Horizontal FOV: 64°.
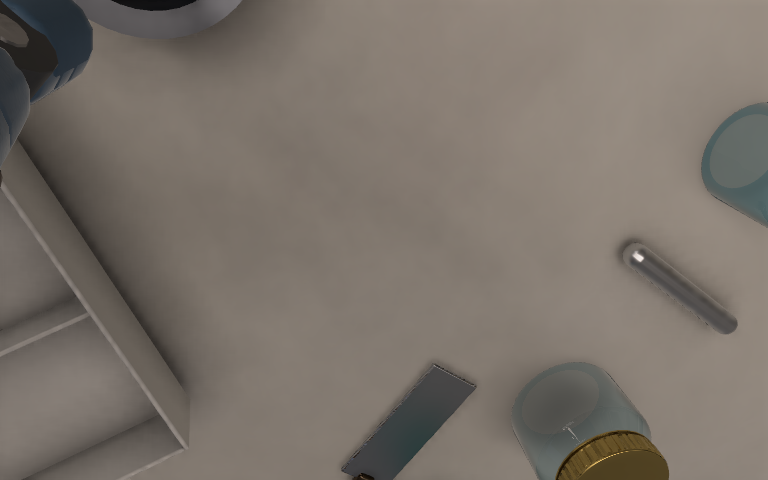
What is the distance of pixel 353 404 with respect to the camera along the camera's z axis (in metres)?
0.46

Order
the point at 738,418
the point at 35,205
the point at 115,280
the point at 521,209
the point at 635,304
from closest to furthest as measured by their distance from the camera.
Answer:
the point at 35,205 → the point at 115,280 → the point at 521,209 → the point at 635,304 → the point at 738,418

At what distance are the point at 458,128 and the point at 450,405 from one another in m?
0.22

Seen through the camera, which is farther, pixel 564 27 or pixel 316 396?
pixel 316 396

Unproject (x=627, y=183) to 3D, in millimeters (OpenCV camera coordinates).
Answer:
(166, -39, 418)

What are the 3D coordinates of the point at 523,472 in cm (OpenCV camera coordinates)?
(12.0, 20.1, 52.9)

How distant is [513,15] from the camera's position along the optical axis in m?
0.35

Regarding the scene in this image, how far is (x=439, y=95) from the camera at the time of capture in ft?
1.20

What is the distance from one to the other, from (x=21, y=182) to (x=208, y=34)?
0.397ft

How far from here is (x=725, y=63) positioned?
0.39m

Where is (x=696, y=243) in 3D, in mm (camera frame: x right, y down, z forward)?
(231, 3, 453)

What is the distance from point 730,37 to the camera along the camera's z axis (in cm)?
38.4

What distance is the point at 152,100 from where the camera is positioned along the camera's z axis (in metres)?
0.34

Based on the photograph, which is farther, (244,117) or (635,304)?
(635,304)

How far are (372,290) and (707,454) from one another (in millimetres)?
378

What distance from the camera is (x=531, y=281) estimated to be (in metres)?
0.44

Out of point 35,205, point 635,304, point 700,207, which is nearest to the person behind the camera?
point 35,205

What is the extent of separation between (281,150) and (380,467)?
0.27 meters

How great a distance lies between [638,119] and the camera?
1.305ft

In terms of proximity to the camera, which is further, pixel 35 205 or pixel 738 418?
pixel 738 418

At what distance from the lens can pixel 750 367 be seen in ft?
1.72

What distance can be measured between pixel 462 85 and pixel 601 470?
0.27 metres

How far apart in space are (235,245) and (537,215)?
7.90 inches
